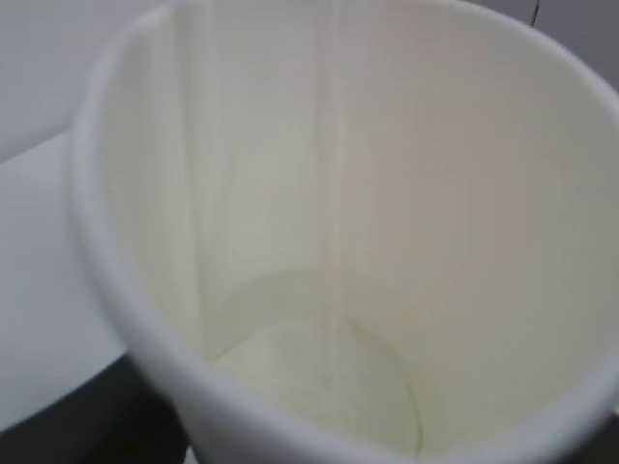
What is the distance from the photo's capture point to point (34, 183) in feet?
1.364

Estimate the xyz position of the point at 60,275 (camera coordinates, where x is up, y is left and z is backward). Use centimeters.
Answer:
(-4.0, 17.1, -32.9)

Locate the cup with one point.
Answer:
(368,243)

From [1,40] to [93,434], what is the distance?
1.467ft

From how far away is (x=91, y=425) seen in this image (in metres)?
0.070

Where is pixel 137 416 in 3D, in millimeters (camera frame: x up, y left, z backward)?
(-32, 27, -77)

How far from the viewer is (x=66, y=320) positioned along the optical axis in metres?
0.298

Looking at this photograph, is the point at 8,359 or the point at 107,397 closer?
the point at 107,397

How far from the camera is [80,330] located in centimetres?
29.2

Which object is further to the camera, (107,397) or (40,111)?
(40,111)

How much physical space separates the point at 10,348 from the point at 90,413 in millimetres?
253

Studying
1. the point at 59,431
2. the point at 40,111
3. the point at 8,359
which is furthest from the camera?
the point at 40,111

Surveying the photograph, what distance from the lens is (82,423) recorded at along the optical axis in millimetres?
71

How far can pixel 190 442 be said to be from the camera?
0.103m

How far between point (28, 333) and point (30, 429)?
0.846ft

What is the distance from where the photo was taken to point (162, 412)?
87mm

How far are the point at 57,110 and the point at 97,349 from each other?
295 millimetres

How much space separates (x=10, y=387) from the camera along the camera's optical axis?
25.9 centimetres
